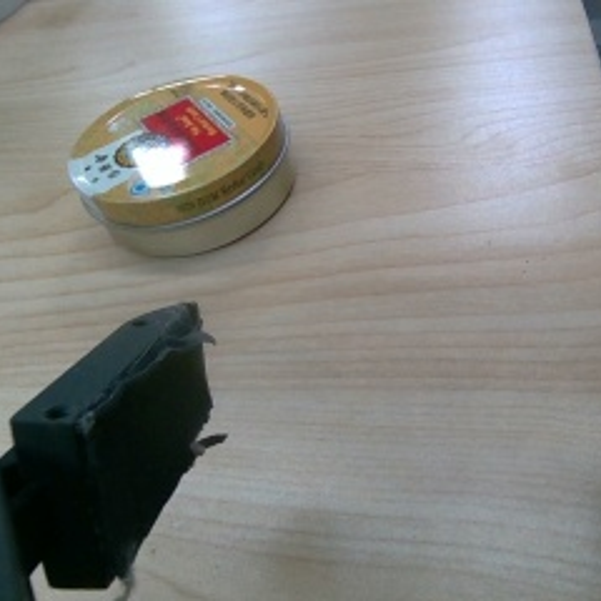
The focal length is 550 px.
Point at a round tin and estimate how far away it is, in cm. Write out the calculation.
Pixel: (181, 174)
Edge pixels: (86, 205), (285, 130)
Size in pixels = √((285 - 86)² + (205 - 130)²) = 213 px
Actual size ≈ 6.4 cm
Distance = focal length × actual size / size in pixels = 550 × 6.4 / 213 = 16.5 cm
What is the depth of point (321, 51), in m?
0.249
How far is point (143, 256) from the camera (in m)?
0.175
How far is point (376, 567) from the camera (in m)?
0.108
